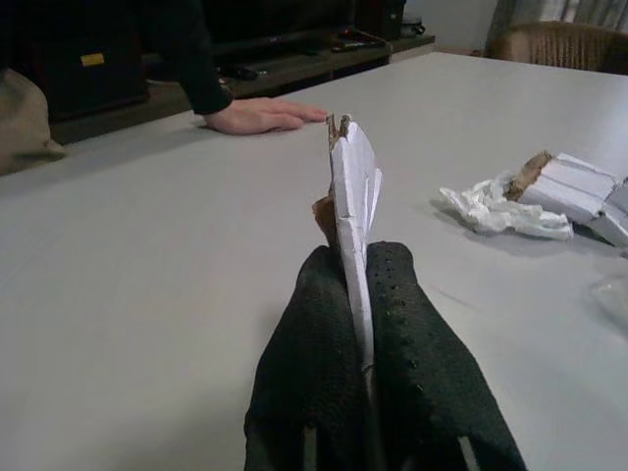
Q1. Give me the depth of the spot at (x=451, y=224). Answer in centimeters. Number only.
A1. 33

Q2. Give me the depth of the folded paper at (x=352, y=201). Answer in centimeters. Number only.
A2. 8

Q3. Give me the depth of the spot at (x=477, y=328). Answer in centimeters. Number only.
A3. 23

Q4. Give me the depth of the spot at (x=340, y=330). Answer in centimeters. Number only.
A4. 6

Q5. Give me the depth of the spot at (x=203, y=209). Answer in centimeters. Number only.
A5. 35

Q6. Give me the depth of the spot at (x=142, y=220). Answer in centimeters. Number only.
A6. 33

